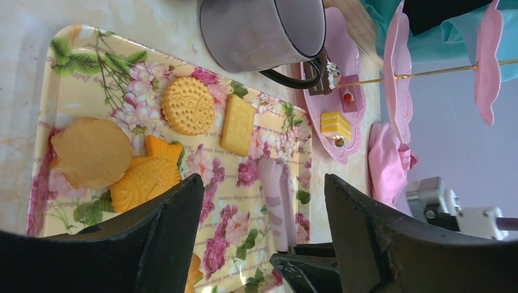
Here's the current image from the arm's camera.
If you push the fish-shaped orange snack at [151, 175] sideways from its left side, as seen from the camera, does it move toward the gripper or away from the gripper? Toward the gripper.
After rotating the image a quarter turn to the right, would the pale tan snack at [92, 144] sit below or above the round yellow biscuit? Above.
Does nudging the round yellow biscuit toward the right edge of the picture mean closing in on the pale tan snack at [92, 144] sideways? No.
